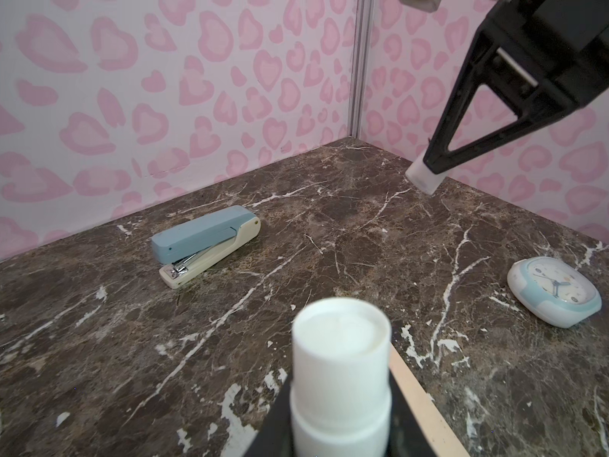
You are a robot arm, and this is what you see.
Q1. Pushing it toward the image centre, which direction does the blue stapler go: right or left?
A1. right

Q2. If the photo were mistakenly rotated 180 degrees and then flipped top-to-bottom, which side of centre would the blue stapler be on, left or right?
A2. right

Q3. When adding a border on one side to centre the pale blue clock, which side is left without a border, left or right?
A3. left

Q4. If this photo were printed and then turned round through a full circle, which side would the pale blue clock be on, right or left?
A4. right

